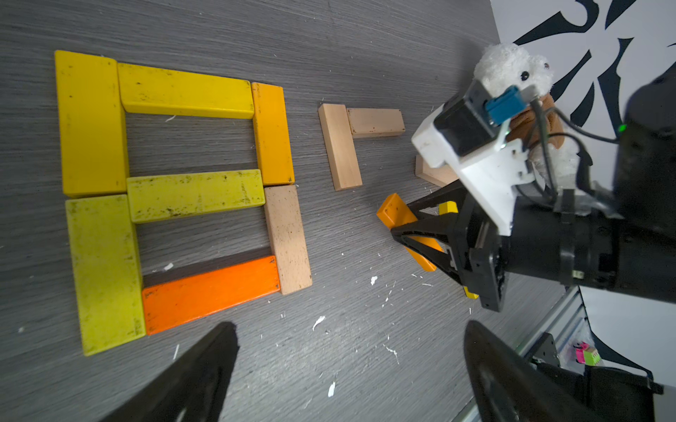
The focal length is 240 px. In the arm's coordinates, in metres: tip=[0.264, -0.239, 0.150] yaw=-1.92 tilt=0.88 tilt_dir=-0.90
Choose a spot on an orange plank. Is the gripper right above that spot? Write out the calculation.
Orange plank: pixel (186, 299)
Going straight down, the gripper lands at: (261, 299)
Offset right in the picture ≈ -0.055 m
Offset up in the picture ≈ 0.005 m
Picture right, in the arm's axes = (cos(yaw), sin(yaw)) = (cos(-1.92), sin(-1.92)) = (-0.342, -0.940)
Picture up, in the arm's axes = (-sin(yaw), cos(yaw)) = (0.940, -0.342)
Move = offset right × picture right + offset up × picture up = -0.055 × (-0.342, -0.940) + 0.005 × (0.940, -0.342) = (0.024, 0.050) m
Goal = tip + move = (0.264, -0.239) + (0.024, 0.050) = (0.288, -0.189) m
Length of the move = √(0.024² + 0.050²) = 0.055 m
Lined up (within 0.02 m)? 0.055 ≥ 0.02, so no
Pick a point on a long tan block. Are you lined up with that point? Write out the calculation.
Long tan block: pixel (343, 164)
Going straight down, the gripper lands at: (261, 299)
Offset right in the picture ≈ 0.072 m
Offset up in the picture ≈ 0.127 m
Picture right, in the arm's axes = (cos(yaw), sin(yaw)) = (cos(-1.92), sin(-1.92)) = (-0.342, -0.940)
Picture up, in the arm's axes = (-sin(yaw), cos(yaw)) = (0.940, -0.342)
Move = offset right × picture right + offset up × picture up = 0.072 × (-0.342, -0.940) + 0.127 × (0.940, -0.342) = (0.095, -0.111) m
Goal = tip + move = (0.264, -0.239) + (0.095, -0.111) = (0.359, -0.350) m
Length of the move = √(0.095² + (-0.111)²) = 0.146 m
Lined up (within 0.02 m)? 0.146 ≥ 0.02, so no
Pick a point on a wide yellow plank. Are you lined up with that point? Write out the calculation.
Wide yellow plank: pixel (102, 233)
Going straight down, the gripper lands at: (261, 299)
Offset right in the picture ≈ -0.106 m
Offset up in the picture ≈ 0.046 m
Picture right, in the arm's axes = (cos(yaw), sin(yaw)) = (cos(-1.92), sin(-1.92)) = (-0.342, -0.940)
Picture up, in the arm's axes = (-sin(yaw), cos(yaw)) = (0.940, -0.342)
Move = offset right × picture right + offset up × picture up = -0.106 × (-0.342, -0.940) + 0.046 × (0.940, -0.342) = (0.079, 0.084) m
Goal = tip + move = (0.264, -0.239) + (0.079, 0.084) = (0.343, -0.155) m
Length of the move = √(0.079² + 0.084²) = 0.115 m
Lined up (within 0.02 m)? 0.115 ≥ 0.02, so no
